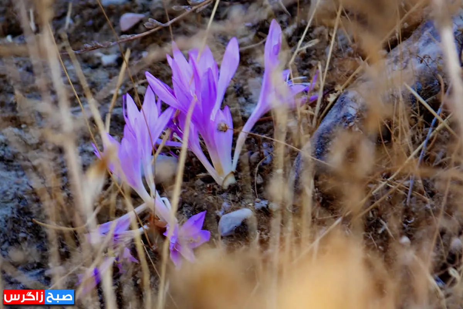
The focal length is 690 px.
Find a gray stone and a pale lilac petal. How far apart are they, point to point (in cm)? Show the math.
Gray stone: pixel (233, 221), depth ≈ 37.9 cm
Pale lilac petal: pixel (226, 72), depth ≈ 38.8 cm
Difference across the image ≈ 8.3 cm
Depth difference = 38.8 - 37.9 = 0.9 cm
Straight-line distance = √(difference across the image² + depth difference²) = √(8.3² + 0.9²) = 8.3 cm
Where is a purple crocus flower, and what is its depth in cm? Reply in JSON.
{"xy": [271, 87], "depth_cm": 39.0}
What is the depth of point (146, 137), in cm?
36.9
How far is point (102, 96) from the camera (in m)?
0.509
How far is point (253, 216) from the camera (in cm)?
38.1
